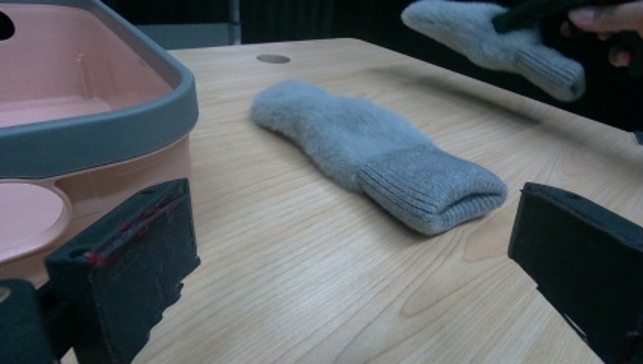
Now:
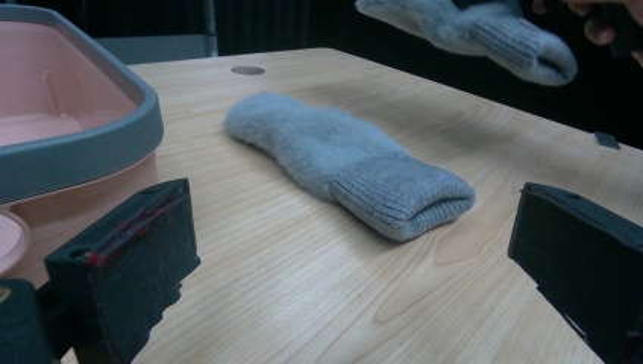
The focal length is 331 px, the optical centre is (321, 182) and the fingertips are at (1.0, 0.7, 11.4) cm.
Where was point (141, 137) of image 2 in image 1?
[176, 119]
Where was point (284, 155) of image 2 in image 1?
[311, 143]
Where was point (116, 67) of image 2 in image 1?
[154, 51]
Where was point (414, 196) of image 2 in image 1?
[445, 189]
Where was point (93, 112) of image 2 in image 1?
[125, 96]
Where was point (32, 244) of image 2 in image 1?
[73, 219]
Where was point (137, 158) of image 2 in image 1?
[172, 139]
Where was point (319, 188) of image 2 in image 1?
[346, 178]
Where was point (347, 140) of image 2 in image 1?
[375, 130]
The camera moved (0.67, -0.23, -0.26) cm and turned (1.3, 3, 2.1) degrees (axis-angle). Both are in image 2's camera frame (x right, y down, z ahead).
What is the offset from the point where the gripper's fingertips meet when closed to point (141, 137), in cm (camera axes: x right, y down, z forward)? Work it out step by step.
In image 1: (176, 119)
Lens distortion: small, but the point shifts too little to triangulate reliably
Depth by eye ≈ 11.7 cm
Right of the camera = (x - centre x) · depth / focal length = (141 - 321) · 11.7 / 331 = -6.4 cm
Down from the camera = (y - centre y) · depth / focal length = (137 - 182) · 11.7 / 331 = -1.6 cm
Offset = (right, down, depth) - fingertips = (-6.4, -1.6, 11.7) - (1.0, 0.7, 11.4) = (-7.4, -2.3, 0.3) cm
Would closing now pinch that exact spot? no
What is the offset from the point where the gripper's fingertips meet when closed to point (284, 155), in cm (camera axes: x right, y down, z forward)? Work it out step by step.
In image 1: (311, 143)
Lens distortion: small
Without the rotation = (311, 143) rotated by (-1.3, -3, -2.1) degrees = (292, 151)
Shift in x = 292 - 284 = 8 px, too small to triangulate
Depth by eye ≈ 25.6 cm
Right of the camera = (x - centre x) · depth / focal length = (284 - 321) · 25.6 / 331 = -2.9 cm
Down from the camera = (y - centre y) · depth / focal length = (155 - 182) · 25.6 / 331 = -2.1 cm
Offset = (right, down, depth) - fingertips = (-2.9, -2.1, 25.6) - (1.0, 0.7, 11.4) = (-3.9, -2.8, 14.2) cm
Would closing now pinch that exact spot? no
